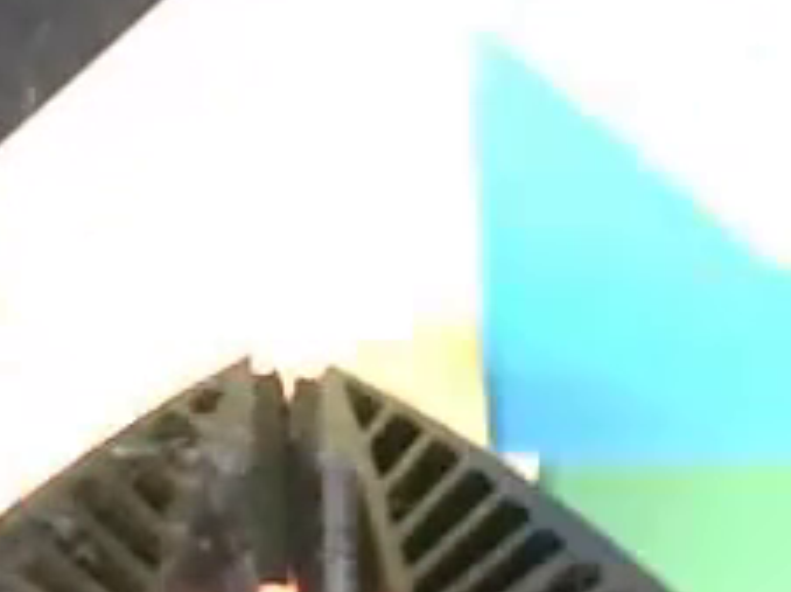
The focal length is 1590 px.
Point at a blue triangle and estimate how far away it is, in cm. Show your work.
Position in the image: (649, 341)
Edge pixels: (546, 456), (720, 227)
Size in pixels = sqrt((720 - 546)^2 + (456 - 227)^2) = 288 px
True size: about 2.7 cm
Depth = focal length * true size / size in pixels = 1590 * 2.7 / 288 = 14.9 cm
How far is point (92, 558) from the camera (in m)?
0.107
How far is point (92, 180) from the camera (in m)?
0.137
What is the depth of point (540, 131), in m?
0.134
